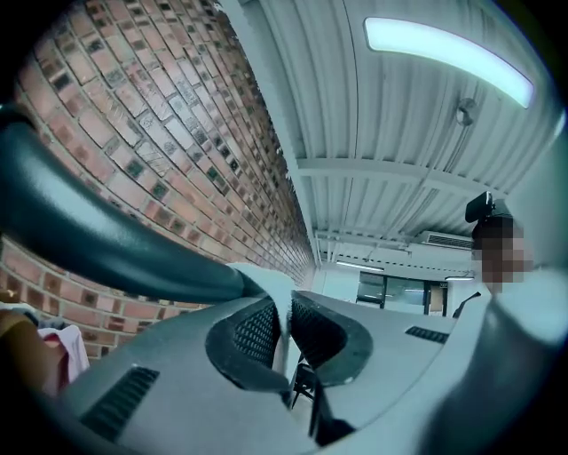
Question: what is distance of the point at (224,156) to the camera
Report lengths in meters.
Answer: 0.52

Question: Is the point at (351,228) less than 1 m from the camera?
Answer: no

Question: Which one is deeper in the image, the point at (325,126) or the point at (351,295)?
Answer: point at (351,295)

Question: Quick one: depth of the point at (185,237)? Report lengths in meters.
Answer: 0.41

